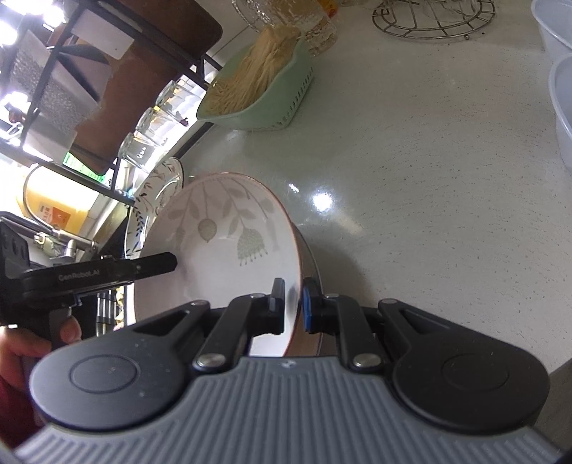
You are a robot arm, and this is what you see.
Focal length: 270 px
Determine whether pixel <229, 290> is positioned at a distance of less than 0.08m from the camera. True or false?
False.
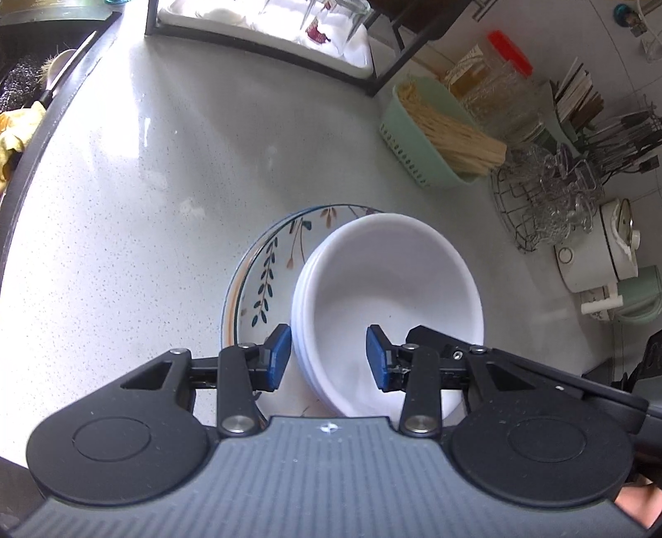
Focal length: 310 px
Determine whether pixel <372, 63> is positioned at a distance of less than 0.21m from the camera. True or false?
False.
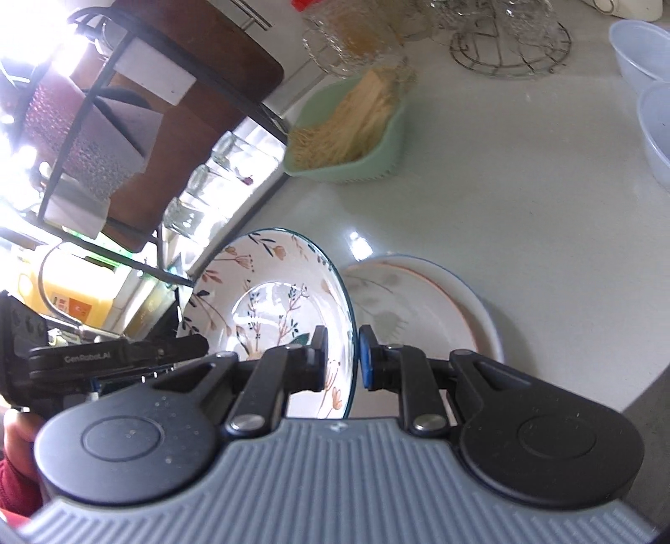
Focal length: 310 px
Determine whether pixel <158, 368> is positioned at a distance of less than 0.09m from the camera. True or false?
False.
